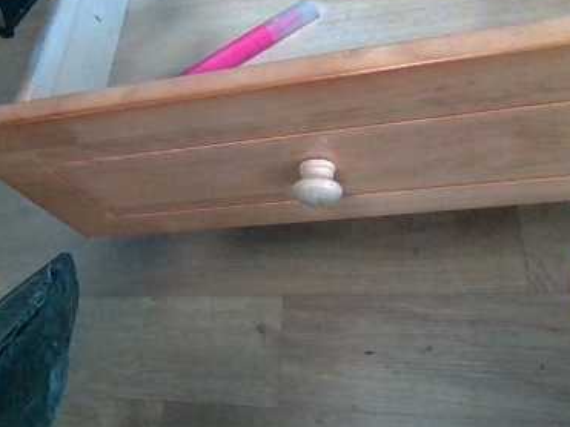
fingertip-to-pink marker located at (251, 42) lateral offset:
left by 1.9 cm
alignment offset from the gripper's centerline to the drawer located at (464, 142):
right by 8.5 cm and down by 7.8 cm
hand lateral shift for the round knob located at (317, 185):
right by 1.6 cm
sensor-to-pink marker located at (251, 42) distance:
41.4 cm
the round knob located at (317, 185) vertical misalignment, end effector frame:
down by 10.2 cm
